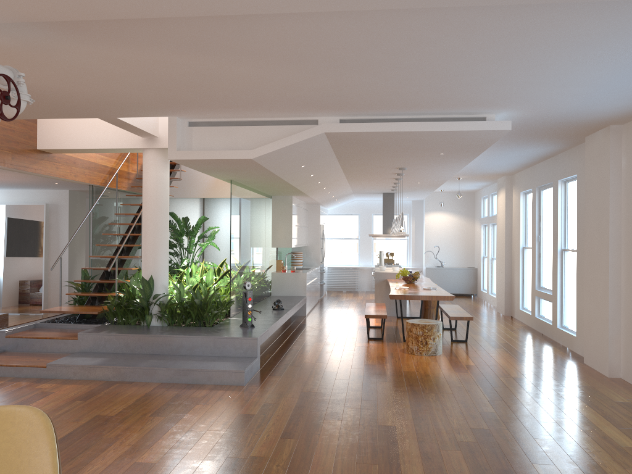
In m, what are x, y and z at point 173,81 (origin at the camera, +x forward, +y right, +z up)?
(4.33, -1.13, 1.23)

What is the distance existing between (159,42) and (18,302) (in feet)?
28.1

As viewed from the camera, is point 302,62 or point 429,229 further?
point 429,229

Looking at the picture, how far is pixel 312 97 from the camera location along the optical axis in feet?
15.7

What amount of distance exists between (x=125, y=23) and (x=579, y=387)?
515 centimetres

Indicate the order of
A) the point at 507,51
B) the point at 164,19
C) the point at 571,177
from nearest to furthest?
the point at 164,19, the point at 507,51, the point at 571,177

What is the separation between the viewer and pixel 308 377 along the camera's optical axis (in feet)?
19.0

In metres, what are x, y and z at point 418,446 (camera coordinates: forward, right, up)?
(3.88, 0.73, -1.49)

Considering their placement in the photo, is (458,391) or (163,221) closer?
(458,391)

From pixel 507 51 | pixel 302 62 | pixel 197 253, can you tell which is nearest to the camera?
pixel 507 51

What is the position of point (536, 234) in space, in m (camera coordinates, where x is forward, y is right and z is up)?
(8.97, 3.61, 0.04)

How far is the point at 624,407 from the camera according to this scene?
484 cm

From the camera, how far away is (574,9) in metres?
2.93

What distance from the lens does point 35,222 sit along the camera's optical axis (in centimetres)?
1029

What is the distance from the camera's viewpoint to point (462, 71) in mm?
4036

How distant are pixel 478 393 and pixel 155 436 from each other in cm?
298

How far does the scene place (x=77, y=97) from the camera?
4.85m

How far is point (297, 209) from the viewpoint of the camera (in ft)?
36.0

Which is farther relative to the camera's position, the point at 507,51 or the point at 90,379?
the point at 90,379

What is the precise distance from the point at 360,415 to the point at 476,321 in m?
5.85

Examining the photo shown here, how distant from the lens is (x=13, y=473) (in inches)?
88.2

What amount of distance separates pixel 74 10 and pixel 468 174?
867 cm

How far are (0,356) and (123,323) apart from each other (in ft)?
4.52
